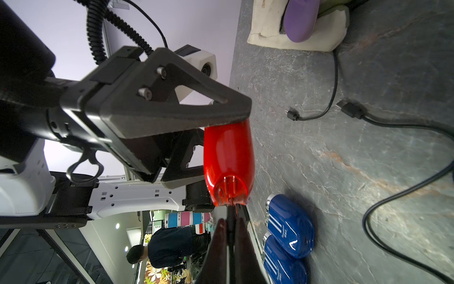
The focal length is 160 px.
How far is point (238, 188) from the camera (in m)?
0.085
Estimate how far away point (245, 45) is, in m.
0.409
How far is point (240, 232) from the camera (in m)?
0.077
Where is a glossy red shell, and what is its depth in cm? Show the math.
Pixel: (228, 162)
Opposite edges: (203, 164), (254, 161)
Apparent size = √((254 - 203)² + (164 - 161)²) = 51 px
True size ≈ 2.9 cm
Distance from the camera = focal length · true size / apparent size = 160 · 2.9 / 51 = 9.1 cm
